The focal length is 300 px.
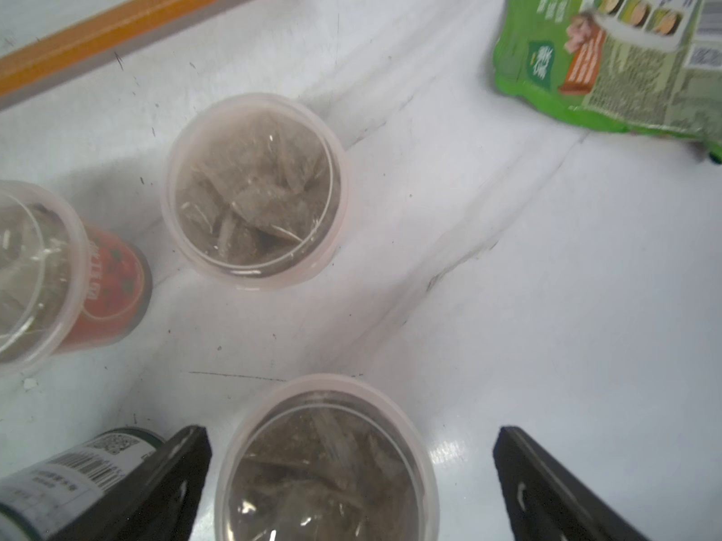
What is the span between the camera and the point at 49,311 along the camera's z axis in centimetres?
11.7

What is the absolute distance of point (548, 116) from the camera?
0.189 m

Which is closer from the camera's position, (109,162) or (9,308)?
(9,308)

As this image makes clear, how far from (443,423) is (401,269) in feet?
0.261

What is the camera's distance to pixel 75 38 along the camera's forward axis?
0.182m

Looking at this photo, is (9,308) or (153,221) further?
(153,221)

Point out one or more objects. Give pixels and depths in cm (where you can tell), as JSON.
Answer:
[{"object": "can", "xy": [46, 483], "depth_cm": 11.0}, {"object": "cup", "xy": [323, 469]}]

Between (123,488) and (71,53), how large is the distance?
9.55 inches

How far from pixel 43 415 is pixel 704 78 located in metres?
0.413

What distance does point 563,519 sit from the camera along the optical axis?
0.068 meters

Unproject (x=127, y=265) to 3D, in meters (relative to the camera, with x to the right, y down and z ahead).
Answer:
(-0.122, -0.002, 0.154)

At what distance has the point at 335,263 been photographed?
175mm

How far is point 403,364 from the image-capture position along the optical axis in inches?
6.51

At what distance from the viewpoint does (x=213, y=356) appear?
0.168m

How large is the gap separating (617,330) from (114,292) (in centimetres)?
26.0

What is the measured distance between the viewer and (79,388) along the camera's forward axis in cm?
16.6

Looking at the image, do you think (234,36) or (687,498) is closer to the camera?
(687,498)

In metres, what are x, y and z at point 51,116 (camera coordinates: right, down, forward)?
(-0.203, -0.094, 0.192)
